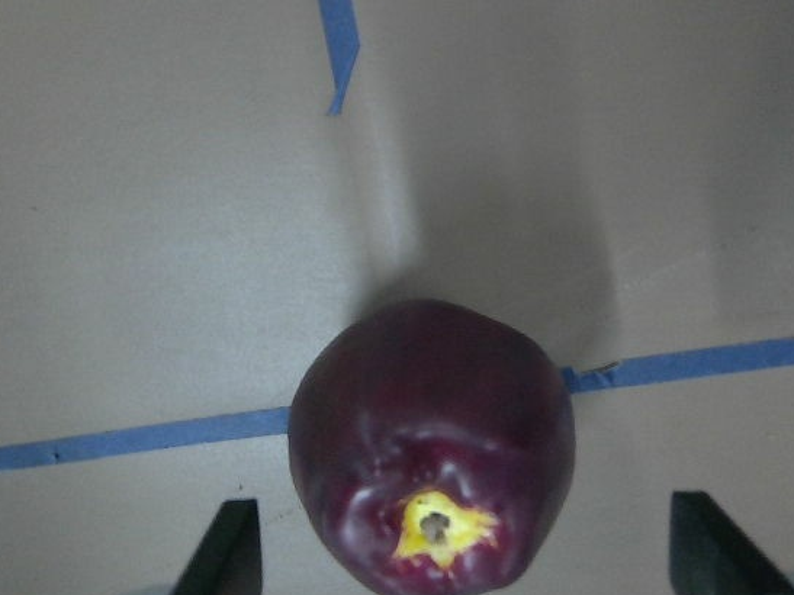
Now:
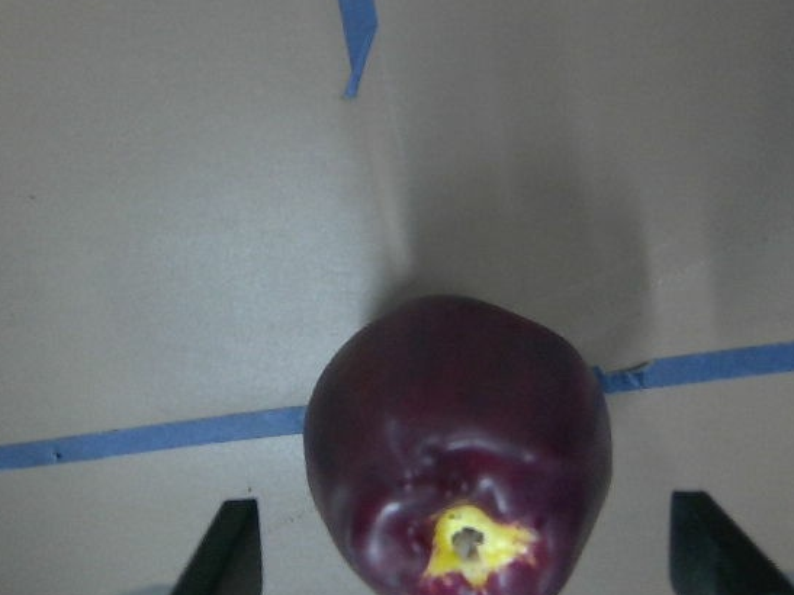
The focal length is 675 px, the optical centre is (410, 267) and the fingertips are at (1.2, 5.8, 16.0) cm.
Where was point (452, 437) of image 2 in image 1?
[419, 428]
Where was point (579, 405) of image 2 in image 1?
[543, 398]
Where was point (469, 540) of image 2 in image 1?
[436, 524]
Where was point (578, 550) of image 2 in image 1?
[541, 535]
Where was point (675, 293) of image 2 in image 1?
[642, 297]
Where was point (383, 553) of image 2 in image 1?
[356, 534]
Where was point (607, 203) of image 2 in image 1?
[577, 214]
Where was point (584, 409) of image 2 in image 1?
[547, 402]
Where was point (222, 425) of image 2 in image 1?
[214, 426]
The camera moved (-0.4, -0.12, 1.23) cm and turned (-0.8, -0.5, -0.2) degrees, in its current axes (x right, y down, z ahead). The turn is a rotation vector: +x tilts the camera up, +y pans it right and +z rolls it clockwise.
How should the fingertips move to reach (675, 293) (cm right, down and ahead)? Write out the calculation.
Match in image 1: (642, 297)
Lens distortion: small
Corrected for the turn = (642, 297) rotated by (0.8, 0.5, 0.2) degrees = (648, 288)
Shift in x = 648 − 675 = -27 px
Pixels from centre = 648 − 410 = 238 px
Depth = (focal length × move right − pixels from centre × move ahead) ÷ shift = (675 × (-0.4) − 238 × 1.23) ÷ (-27) = (-270 − 292.74) ÷ (-27) = -562.74 ÷ (-27) = 20.8 cm
Right of the camera = (x − centre x) × depth ÷ focal length = (675 − 410) × 20.8 ÷ 675 = 8.2 cm
Down from the camera = (y − centre y) × depth ÷ focal length = (293 − 267) × 20.8 ÷ 675 = 0.8 cm
Offset = (right, down, depth) − fingertips = (8.2, 0.8, 20.8) − (1.2, 5.8, 16.0) = (7.0, -5.0, 4.8) cm
Between the fingers? no
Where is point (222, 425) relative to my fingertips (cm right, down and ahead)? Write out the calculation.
Match in image 1: (214, 426)
Lens distortion: small, but the parallax is too slight for a reliable depth
Depth ≈ 22.9 cm
Right of the camera = (x − centre x) × depth ÷ focal length = (222 − 410) × 22.9 ÷ 675 = -6.4 cm
Down from the camera = (y − centre y) × depth ÷ focal length = (425 − 267) × 22.9 ÷ 675 = 5.4 cm
Offset = (right, down, depth) − fingertips = (-6.4, 5.4, 22.9) − (1.2, 5.8, 16.0) = (-7.6, -0.4, 6.9) cm
Between the fingers? no
